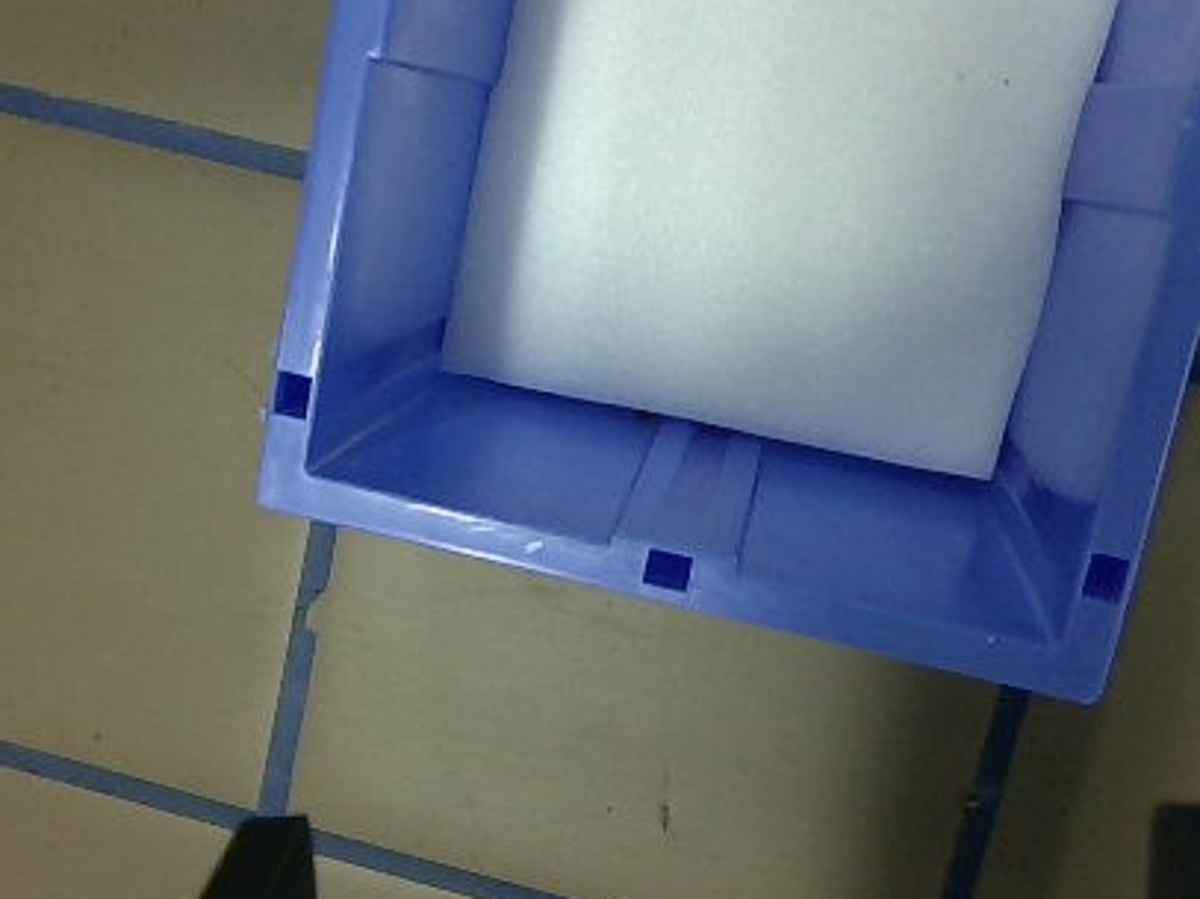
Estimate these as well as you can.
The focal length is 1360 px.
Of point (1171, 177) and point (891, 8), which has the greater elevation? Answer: Point (1171, 177).
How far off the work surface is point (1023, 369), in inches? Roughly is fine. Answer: 1 in.
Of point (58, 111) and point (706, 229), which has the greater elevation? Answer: Point (706, 229).
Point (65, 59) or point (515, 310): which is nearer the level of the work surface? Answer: Point (65, 59).
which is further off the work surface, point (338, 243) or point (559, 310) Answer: Point (338, 243).
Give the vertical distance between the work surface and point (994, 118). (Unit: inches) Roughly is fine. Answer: 1 in.
